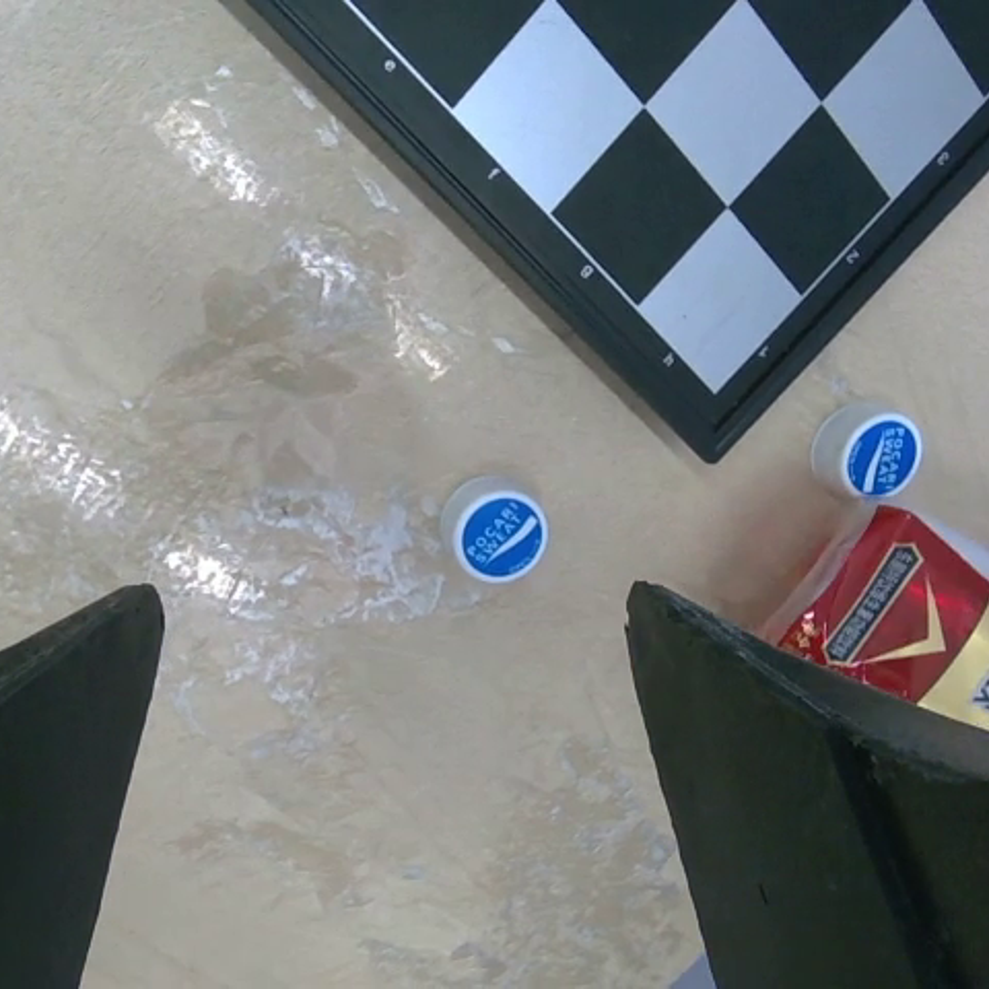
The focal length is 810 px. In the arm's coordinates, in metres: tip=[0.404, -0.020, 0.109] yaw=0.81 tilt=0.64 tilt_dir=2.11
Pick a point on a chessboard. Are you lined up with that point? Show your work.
Chessboard: at (705, 176)
Where the gripper would land, going straight down: (332, 484)
Error right in the picture ≈ 0.097 m
Error up in the picture ≈ 0.085 m
Picture right, in the arm's axes = (cos(yaw), sin(yaw)) = (cos(0.81), sin(0.81)) = (0.689, 0.724)
Picture up, in the arm's axes = (-sin(yaw), cos(yaw)) = (-0.724, 0.689)
Move = error right × picture right + error up × picture up = 0.097 × (0.689, 0.724) + 0.085 × (-0.724, 0.689) = (0.005, 0.129) m
New position = tip + move = (0.404, -0.020) + (0.005, 0.129) = (0.409, 0.109) m
Distance to move = √(0.005² + 0.129²) = 0.129 m
Lined up (within 0.02 m)? 0.129 ≥ 0.02, so no
